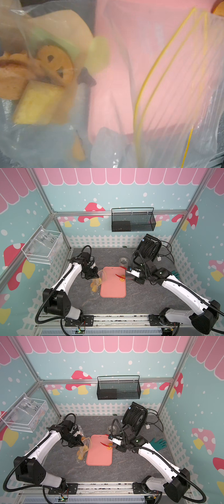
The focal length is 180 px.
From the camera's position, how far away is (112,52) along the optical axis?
0.702 feet

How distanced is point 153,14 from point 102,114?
0.135m

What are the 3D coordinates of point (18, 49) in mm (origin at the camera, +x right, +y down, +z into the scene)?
(-84, -30, 184)

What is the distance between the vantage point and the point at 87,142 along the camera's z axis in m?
0.246

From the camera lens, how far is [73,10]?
0.188m

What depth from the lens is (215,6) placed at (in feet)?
0.796

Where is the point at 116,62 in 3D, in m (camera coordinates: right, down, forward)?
(0.007, -0.024, 0.221)

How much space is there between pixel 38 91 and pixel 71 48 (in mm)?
51

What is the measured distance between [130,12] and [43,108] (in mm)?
137

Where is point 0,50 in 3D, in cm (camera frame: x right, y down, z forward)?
(-9.9, -2.9, 18.3)

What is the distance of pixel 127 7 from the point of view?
0.205 meters

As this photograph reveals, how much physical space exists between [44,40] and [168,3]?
0.150 metres

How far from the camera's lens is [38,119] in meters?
0.205

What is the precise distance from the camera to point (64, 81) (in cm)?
19.7

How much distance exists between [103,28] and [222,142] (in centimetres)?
40.5

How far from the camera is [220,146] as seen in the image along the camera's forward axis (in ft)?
1.364

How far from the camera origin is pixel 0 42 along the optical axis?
18.2 centimetres
